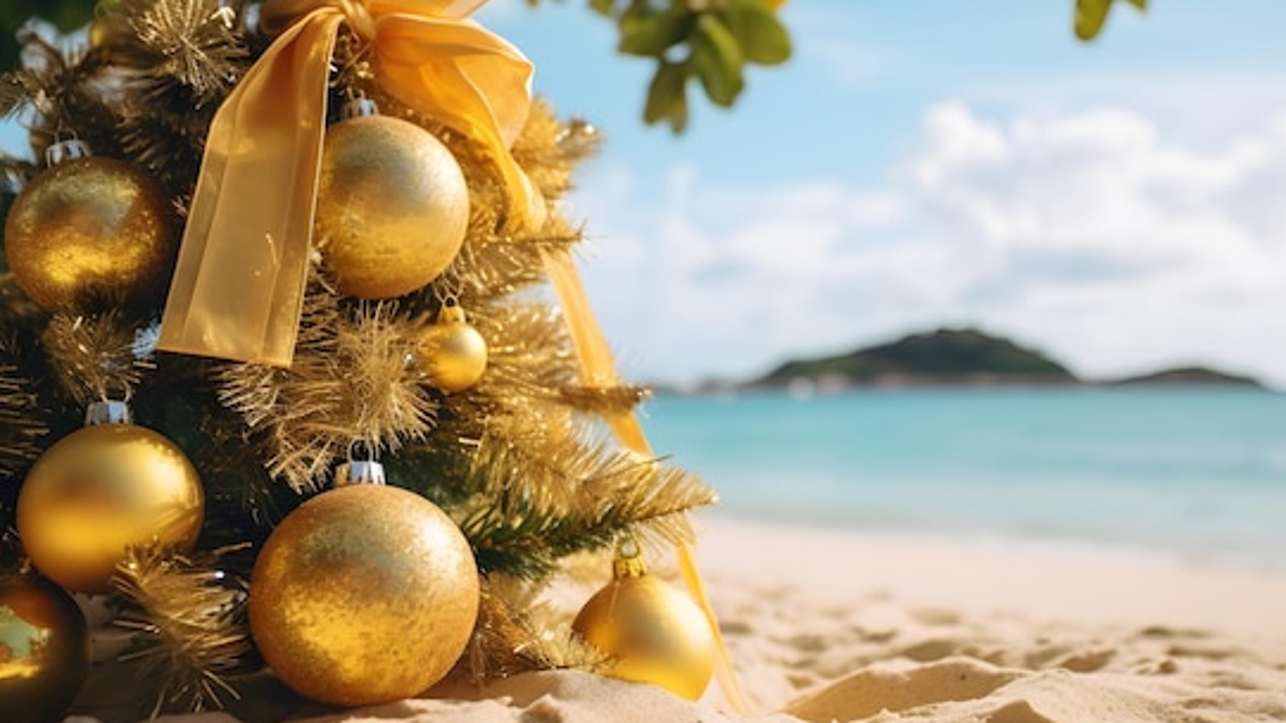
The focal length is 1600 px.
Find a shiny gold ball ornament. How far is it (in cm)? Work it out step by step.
Position in the image: (364, 593)
Endpoints: (293, 688), (431, 503)
Size in the image = sqrt((431 - 293)^2 + (688 - 503)^2) = 231 px
Real size: about 7.5 cm
Depth = focal length * real size / size in the image = 1600 * 7.5 / 231 = 51.9 cm
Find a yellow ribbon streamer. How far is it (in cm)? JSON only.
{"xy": [286, 155], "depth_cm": 55.3}
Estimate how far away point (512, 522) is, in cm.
58.9
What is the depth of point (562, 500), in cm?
59.0
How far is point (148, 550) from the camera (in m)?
0.522
